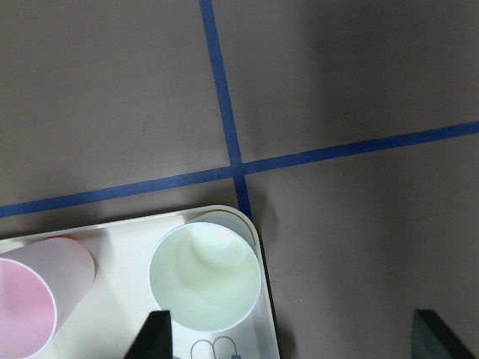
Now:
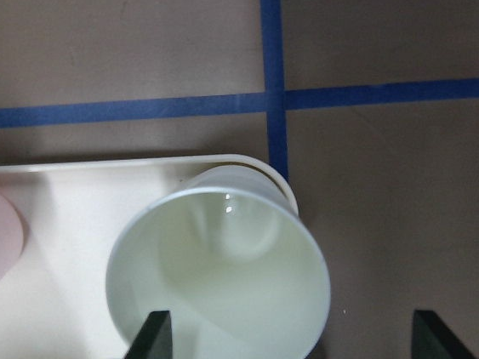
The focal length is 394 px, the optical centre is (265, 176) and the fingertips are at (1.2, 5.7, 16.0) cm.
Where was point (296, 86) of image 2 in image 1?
[249, 159]
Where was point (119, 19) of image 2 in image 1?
[142, 135]
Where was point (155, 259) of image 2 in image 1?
[172, 271]
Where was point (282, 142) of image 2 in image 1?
[245, 194]
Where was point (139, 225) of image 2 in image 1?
[161, 249]
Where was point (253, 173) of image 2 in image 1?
[228, 215]
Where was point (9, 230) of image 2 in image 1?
[86, 266]
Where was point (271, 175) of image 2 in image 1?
[239, 215]
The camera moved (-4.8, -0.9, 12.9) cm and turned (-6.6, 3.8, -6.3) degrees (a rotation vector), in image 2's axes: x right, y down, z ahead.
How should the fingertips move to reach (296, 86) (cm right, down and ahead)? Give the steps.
Same point in image 1: (249, 159)
Lens distortion: small
Corrected for the turn = (249, 159) rotated by (6.6, -3.8, 6.3) degrees = (227, 110)
Parallax in x = 227 - 296 = -69 px
Pixels from centre = 227 - 265 = -38 px
Depth = (focal length × move right - pixels from centre × move ahead) / parallax = (394 × (-4.8) - (-38) × 12.9) / (-69) = (-1891.2 - (-490.2)) / (-69) = -1401 / (-69) = 20.3 cm
Right of the camera = (x - centre x) × depth / focal length = (296 - 265) × 20.3 / 394 = 1.6 cm
Down from the camera = (y - centre y) × depth / focal length = (86 - 176) × 20.3 / 394 = -4.6 cm
From the fingertips = (right, down, depth) - fingertips = (1.6, -4.6, 20.3) - (1.2, 5.7, 16.0) = (0.4, -10.3, 4.3) cm
Between the fingers? no
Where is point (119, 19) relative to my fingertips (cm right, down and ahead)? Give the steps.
Same point in image 1: (142, 135)
Lens distortion: small
Corrected for the turn = (142, 135) rotated by (6.6, -3.8, 6.3) degrees = (118, 71)
Parallax in y = 71 - 19 = 52 px
Pixels from centre = 71 - 176 = -105 px
Depth = (focal length × move down - pixels from centre × move ahead) / parallax = (394 × (-0.9) - (-105) × 12.9) / 52 = (-354.6 - (-1354.5)) / 52 = 999.9 / 52 = 19.2 cm
Right of the camera = (x - centre x) × depth / focal length = (119 - 265) × 19.2 / 394 = -7.1 cm
Down from the camera = (y - centre y) × depth / focal length = (19 - 176) × 19.2 / 394 = -7.7 cm
From the fingertips = (right, down, depth) - fingertips = (-7.1, -7.7, 19.2) - (1.2, 5.7, 16.0) = (-8.3, -13.4, 3.2) cm
Between the fingers? no
